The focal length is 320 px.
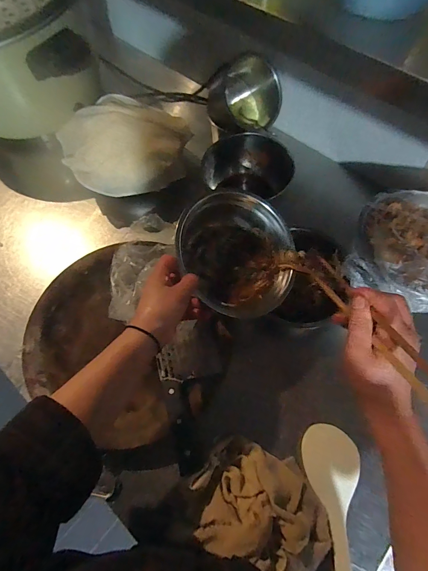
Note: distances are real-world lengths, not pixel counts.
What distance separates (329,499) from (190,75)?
1031 millimetres

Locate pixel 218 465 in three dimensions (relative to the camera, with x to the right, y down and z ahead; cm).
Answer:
(0.6, 25.0, 45.1)

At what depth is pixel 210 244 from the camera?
538 millimetres

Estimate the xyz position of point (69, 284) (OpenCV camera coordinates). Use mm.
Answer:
(-261, -2, 574)

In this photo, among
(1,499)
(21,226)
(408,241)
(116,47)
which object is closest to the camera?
(1,499)

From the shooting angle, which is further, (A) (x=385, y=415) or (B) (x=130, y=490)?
(B) (x=130, y=490)

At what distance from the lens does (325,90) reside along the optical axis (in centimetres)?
66.5

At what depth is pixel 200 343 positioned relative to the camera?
50.9 centimetres

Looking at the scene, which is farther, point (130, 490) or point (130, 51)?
point (130, 51)

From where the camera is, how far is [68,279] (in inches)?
22.79

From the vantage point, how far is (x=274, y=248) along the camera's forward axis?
554 millimetres

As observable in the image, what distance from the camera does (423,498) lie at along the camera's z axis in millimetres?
302

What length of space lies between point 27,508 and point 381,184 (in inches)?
31.07

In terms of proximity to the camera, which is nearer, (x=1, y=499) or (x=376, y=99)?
(x=1, y=499)

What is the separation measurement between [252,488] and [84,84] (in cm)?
85.5

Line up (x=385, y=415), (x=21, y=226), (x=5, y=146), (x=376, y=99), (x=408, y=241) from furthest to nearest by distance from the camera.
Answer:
1. (x=5, y=146)
2. (x=21, y=226)
3. (x=376, y=99)
4. (x=408, y=241)
5. (x=385, y=415)

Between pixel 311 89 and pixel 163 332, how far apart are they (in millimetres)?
619

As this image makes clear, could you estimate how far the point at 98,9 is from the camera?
948 millimetres

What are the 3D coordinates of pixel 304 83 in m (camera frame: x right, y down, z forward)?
(0.191, -0.429, 0.677)

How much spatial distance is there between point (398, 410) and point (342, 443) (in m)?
0.21

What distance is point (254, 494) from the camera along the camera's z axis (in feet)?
1.43

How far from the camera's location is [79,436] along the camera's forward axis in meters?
0.31

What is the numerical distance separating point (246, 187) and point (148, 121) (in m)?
0.25
